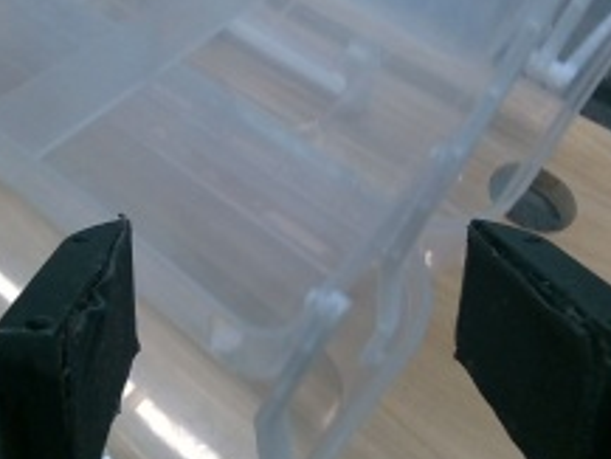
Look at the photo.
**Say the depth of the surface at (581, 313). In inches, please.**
Approximately 3.0 in

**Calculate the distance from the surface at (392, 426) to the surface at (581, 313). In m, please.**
Approximately 0.209 m

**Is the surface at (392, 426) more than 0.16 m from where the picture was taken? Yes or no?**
Yes

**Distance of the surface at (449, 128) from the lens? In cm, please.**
Approximately 35.4 cm

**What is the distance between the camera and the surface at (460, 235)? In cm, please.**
Approximately 33.7 cm

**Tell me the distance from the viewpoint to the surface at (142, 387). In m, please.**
Approximately 0.261 m

